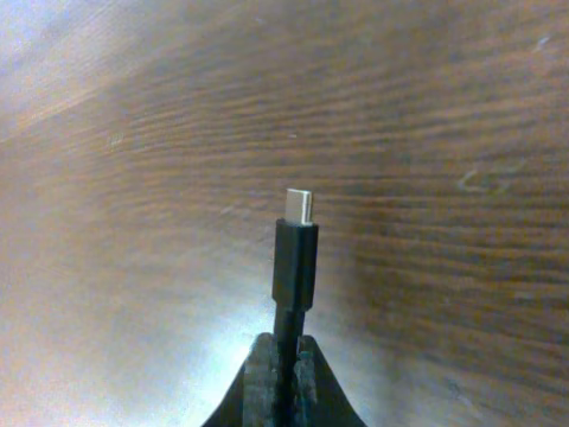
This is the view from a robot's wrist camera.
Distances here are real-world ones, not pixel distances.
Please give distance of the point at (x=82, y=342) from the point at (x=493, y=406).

About 23.2cm.

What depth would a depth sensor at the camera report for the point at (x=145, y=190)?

About 15.9cm.

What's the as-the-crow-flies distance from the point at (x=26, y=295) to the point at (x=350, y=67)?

About 32.1cm.

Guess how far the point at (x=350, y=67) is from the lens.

About 8.9cm.

